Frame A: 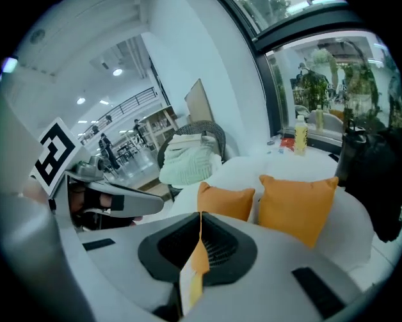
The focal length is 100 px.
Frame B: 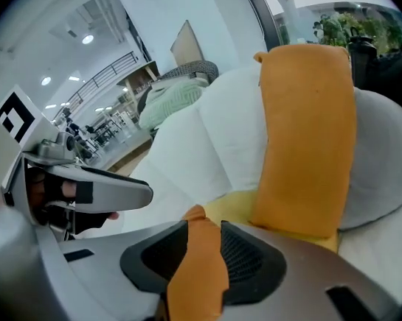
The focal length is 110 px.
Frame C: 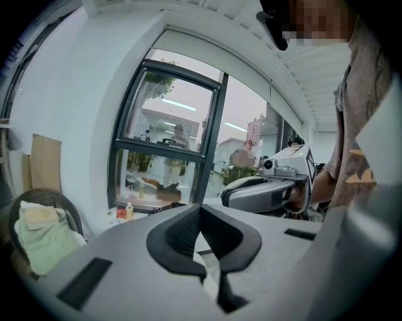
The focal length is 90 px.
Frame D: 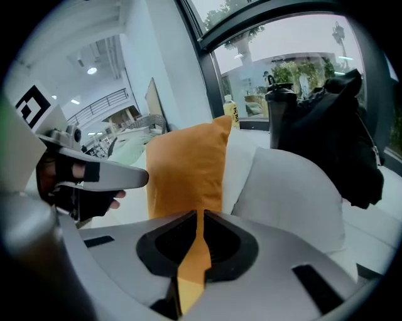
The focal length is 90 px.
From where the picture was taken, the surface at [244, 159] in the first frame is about 0.4 metres away.
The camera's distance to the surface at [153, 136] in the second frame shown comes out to 0.6 metres.
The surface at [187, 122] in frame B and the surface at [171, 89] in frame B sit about 0.2 metres from each other.
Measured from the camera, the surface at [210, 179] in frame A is 0.4 metres away.
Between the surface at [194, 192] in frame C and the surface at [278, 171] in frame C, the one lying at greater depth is the surface at [194, 192] in frame C.
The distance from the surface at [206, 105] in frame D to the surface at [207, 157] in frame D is 0.6 metres.
